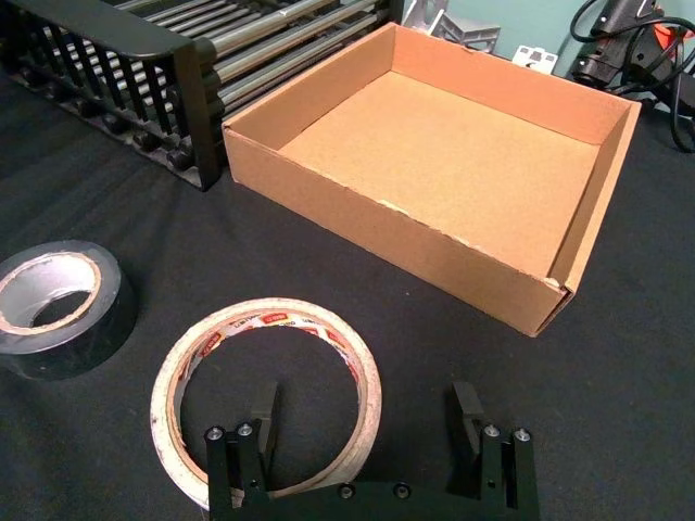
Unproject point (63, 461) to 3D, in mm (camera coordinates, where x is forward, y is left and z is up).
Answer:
(162, 110, -75)

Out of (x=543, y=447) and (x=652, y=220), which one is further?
(x=652, y=220)

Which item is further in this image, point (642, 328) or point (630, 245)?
point (630, 245)

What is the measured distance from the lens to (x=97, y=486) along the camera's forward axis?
157 millimetres

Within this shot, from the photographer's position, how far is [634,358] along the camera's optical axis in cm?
20.7

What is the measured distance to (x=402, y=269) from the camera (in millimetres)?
234

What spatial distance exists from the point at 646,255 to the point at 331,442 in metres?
0.217

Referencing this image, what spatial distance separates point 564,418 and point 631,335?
66 mm

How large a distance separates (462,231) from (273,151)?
0.387 ft

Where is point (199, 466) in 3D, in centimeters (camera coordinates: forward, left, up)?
(16.5, 5.9, -7.7)

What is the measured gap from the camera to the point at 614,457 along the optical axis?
0.176 meters

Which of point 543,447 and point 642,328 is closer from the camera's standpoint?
point 543,447

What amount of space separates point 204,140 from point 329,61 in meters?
0.116

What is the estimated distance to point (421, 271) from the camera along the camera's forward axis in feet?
0.743

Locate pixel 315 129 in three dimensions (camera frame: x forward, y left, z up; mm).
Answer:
(313, 26, 101)

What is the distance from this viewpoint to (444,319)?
21.5 centimetres

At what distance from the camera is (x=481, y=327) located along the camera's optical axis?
0.701 feet

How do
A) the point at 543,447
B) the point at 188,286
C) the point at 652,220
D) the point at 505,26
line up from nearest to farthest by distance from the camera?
1. the point at 543,447
2. the point at 188,286
3. the point at 652,220
4. the point at 505,26

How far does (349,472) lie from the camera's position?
0.535ft

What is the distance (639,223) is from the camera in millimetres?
273

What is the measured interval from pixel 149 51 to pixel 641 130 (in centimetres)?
36.2

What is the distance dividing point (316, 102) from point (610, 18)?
0.230 m

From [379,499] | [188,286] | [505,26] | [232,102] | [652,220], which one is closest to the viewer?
[379,499]
